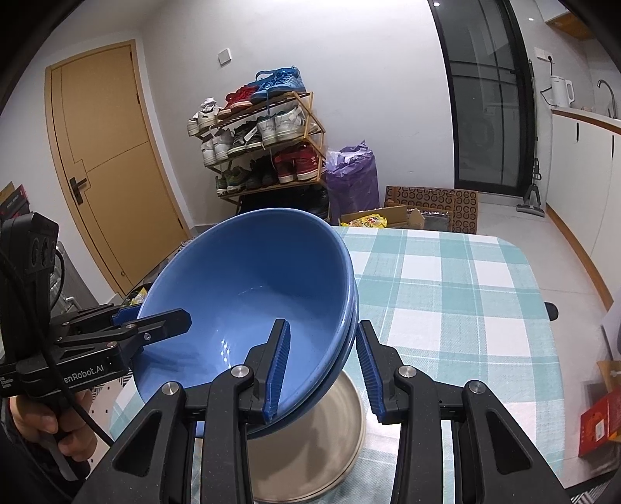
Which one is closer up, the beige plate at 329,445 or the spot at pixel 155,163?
beige plate at 329,445

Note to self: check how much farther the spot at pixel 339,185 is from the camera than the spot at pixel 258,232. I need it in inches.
29.4

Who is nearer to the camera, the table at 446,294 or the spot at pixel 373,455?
spot at pixel 373,455

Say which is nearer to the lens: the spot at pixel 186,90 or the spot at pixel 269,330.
spot at pixel 269,330

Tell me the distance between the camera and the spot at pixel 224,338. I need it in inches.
7.7

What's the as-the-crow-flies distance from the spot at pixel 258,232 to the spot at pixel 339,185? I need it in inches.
32.3

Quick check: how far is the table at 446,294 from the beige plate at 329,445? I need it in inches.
11.7

